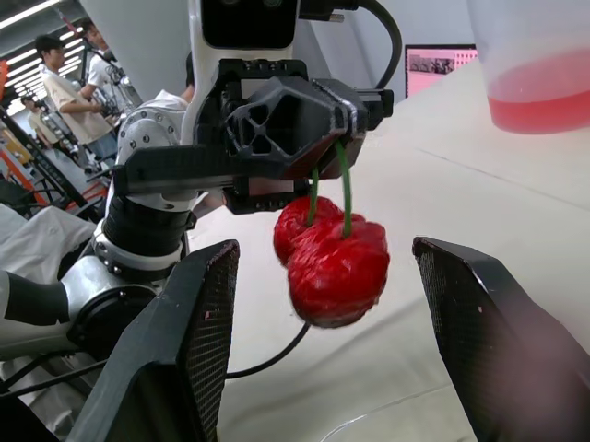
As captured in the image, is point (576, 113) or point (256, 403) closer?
point (256, 403)

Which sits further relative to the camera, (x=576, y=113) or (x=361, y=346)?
(x=576, y=113)

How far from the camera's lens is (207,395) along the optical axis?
6.8 centimetres

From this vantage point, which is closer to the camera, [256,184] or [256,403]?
[256,184]

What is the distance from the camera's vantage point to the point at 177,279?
0.244 ft

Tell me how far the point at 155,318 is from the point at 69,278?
0.255 meters

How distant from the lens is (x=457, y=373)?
77 mm

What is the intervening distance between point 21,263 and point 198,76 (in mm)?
1041

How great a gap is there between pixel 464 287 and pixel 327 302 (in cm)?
2.9

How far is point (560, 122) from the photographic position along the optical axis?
42.5 centimetres

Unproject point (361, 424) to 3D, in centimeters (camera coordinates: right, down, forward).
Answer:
(4.6, 14.2, 24.9)

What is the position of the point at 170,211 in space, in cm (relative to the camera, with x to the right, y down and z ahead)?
(-9.1, -0.7, 26.0)

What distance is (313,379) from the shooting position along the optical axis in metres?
0.295

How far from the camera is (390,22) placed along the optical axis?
0.170 meters

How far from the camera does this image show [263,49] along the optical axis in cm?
15.1

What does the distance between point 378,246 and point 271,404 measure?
0.255m

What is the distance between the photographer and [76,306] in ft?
0.842
